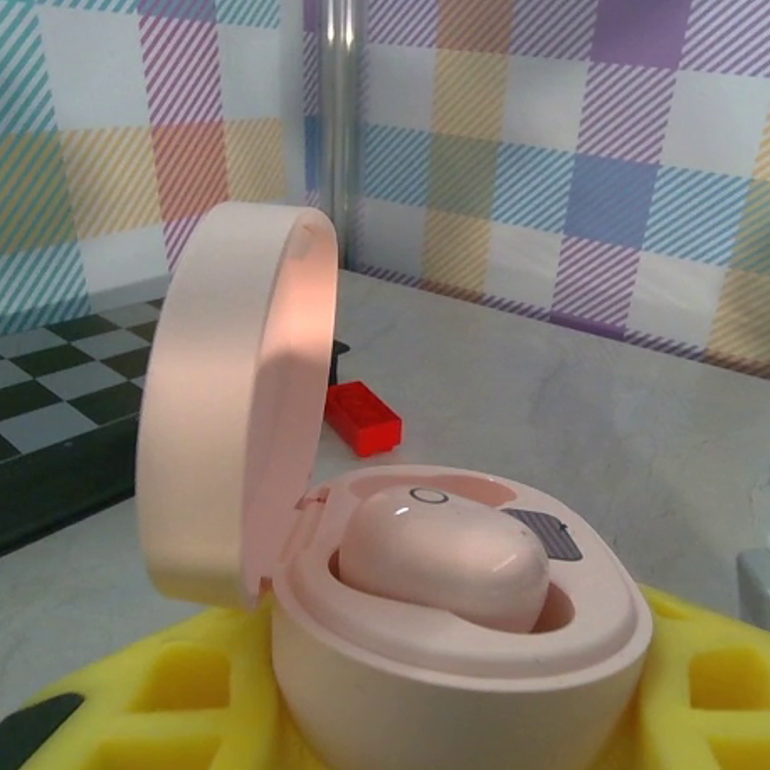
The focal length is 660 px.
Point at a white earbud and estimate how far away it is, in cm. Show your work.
Pixel: (419, 545)
Opposite edges: (349, 526), (548, 582)
Span in the image = √((548 - 349)² + (582 - 526)²) = 207 px
True span ≈ 2.0 cm
Depth = focal length × true span / span in the image = 660 × 2.0 / 207 = 6.4 cm
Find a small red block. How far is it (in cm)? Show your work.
Pixel: (355, 414)
Opposite edges: (342, 437), (378, 401)
Span in the image = √((378 - 342)² + (437 - 401)²) = 51 px
True span ≈ 3.5 cm
Depth = focal length × true span / span in the image = 660 × 3.5 / 51 = 45.3 cm
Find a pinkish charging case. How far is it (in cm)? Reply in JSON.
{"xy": [397, 688], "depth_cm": 5.1}
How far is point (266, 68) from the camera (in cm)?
69.6
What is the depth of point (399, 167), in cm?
79.8
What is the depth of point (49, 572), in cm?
32.1
